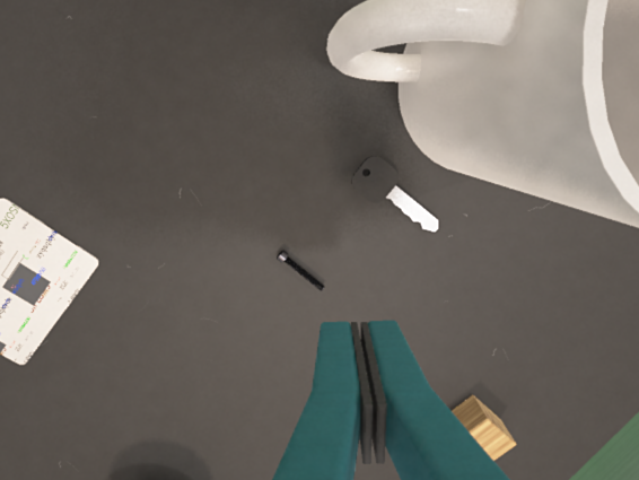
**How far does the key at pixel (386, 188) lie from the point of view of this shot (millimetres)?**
170mm.

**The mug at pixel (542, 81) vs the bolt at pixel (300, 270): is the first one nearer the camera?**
Yes.

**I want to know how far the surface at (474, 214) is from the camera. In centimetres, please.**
17.9cm.

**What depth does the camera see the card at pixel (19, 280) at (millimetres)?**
184mm.

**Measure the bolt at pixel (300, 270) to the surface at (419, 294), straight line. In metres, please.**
0.071m.

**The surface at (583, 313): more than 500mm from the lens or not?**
No.

